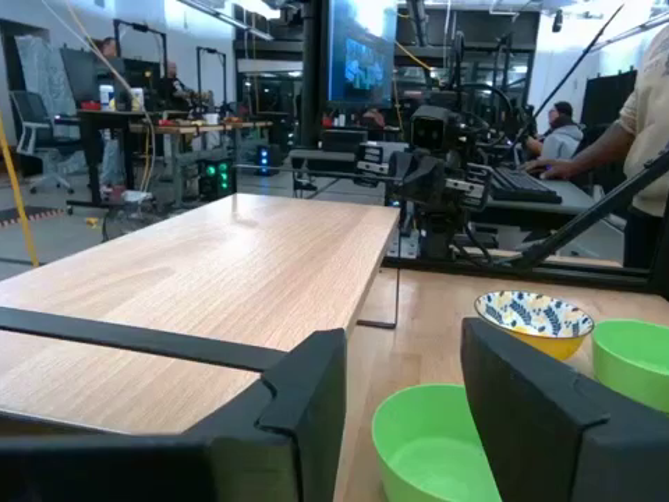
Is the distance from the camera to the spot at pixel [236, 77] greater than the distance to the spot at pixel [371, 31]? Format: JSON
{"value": true}
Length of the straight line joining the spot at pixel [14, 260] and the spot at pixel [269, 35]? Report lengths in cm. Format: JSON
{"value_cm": 333}
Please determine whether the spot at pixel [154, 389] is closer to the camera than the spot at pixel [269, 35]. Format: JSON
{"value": true}
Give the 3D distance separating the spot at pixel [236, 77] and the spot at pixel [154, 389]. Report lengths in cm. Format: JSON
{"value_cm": 532}
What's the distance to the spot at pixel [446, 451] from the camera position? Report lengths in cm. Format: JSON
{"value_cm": 34}
